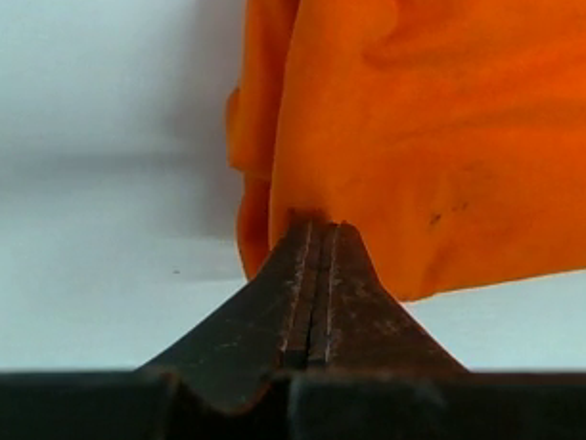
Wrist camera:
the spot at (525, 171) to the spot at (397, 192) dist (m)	0.04
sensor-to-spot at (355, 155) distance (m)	0.16
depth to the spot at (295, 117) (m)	0.14
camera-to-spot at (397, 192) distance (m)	0.17
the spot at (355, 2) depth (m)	0.14
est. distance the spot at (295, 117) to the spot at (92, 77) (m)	0.04
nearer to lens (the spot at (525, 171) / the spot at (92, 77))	spot at (92, 77)
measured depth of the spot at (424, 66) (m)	0.16
